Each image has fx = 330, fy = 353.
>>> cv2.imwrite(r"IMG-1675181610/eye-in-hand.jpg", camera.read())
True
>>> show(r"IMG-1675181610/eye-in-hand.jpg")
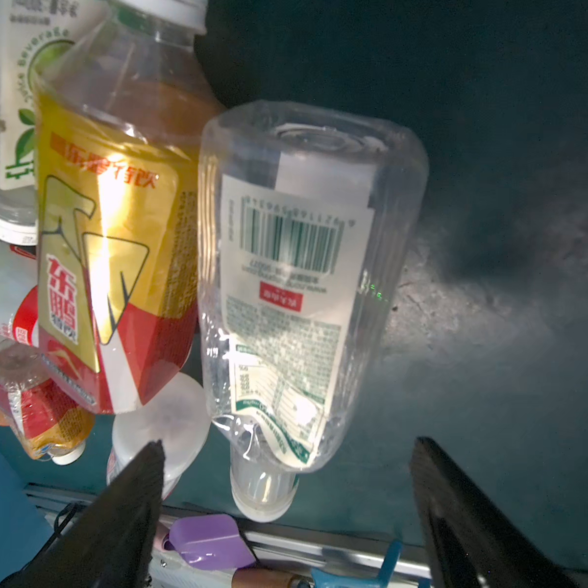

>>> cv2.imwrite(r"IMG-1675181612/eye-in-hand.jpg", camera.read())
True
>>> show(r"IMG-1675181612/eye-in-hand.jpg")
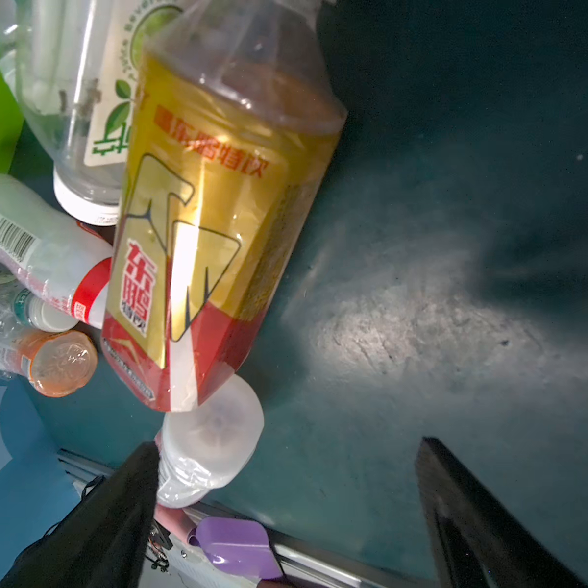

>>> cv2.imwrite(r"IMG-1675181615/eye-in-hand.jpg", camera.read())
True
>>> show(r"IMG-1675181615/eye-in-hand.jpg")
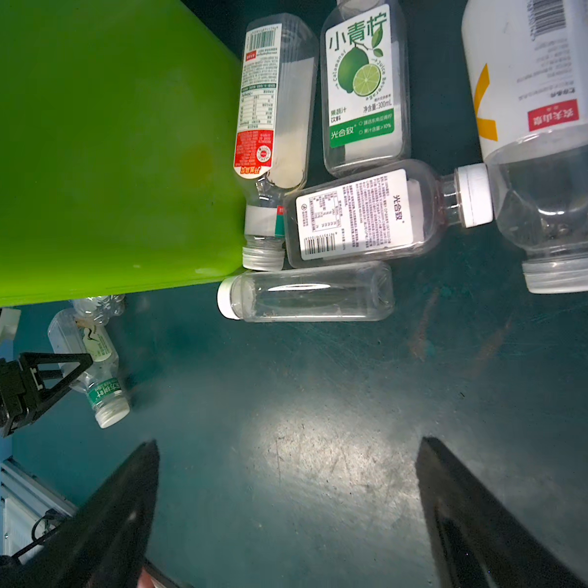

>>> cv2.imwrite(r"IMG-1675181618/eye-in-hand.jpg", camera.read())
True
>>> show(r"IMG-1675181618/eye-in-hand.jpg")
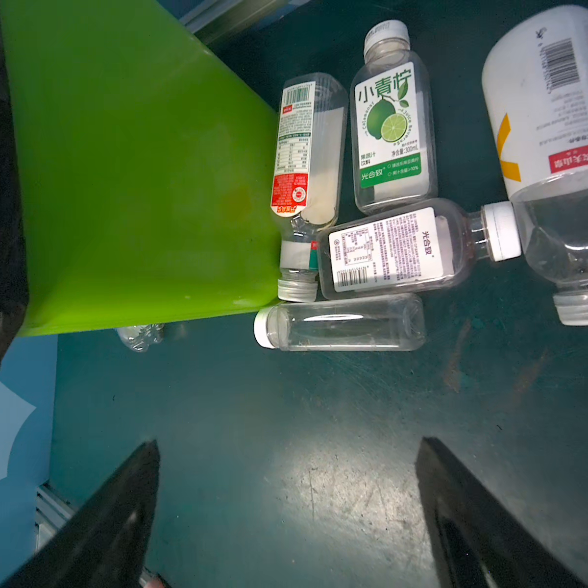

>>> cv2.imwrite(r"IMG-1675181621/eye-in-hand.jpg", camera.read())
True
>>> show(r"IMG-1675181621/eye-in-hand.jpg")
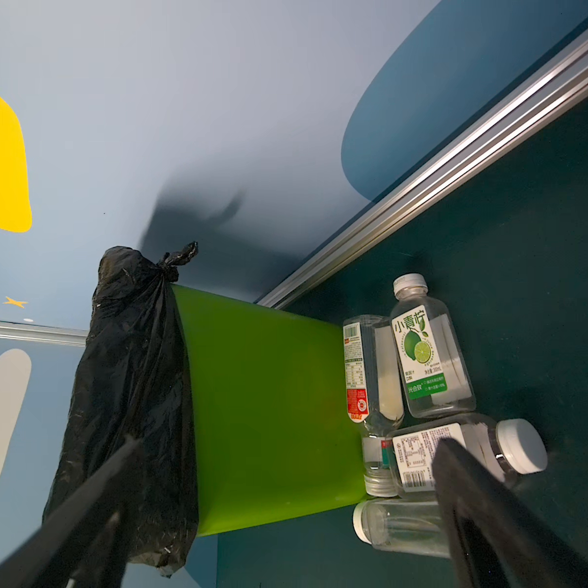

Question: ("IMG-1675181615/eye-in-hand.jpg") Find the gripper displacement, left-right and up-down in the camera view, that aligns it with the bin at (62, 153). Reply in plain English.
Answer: 4.6 inches left and 2.3 inches up.

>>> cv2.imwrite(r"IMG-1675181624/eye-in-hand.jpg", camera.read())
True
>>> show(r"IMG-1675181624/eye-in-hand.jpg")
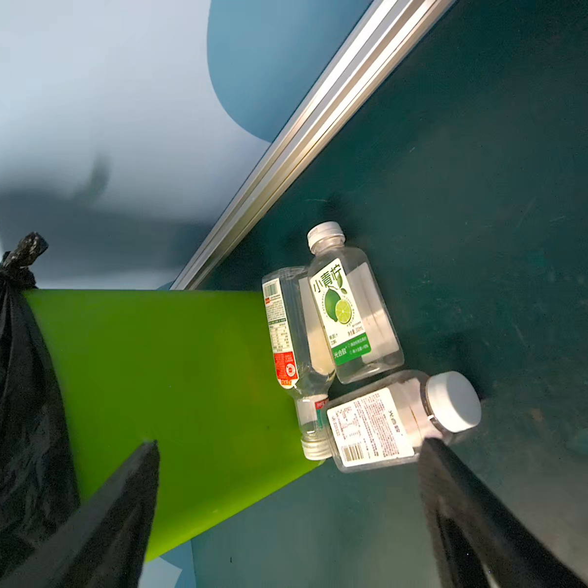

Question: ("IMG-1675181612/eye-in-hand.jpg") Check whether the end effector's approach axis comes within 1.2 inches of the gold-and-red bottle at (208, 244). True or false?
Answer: False

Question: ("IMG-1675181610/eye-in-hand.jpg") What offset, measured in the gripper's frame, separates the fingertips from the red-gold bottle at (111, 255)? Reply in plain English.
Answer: I'd say 2.3 inches left, 1.6 inches up and 1.7 inches forward.

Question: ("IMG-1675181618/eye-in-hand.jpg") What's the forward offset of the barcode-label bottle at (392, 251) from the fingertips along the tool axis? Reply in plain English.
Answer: 7.4 inches.

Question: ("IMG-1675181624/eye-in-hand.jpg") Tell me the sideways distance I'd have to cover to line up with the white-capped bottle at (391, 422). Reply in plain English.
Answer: That's 3.9 inches right.

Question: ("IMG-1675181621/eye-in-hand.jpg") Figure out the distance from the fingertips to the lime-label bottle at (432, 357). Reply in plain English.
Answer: About 12.9 inches.

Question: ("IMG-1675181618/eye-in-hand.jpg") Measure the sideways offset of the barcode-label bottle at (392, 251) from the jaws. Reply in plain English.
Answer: Maybe 3.8 inches right.

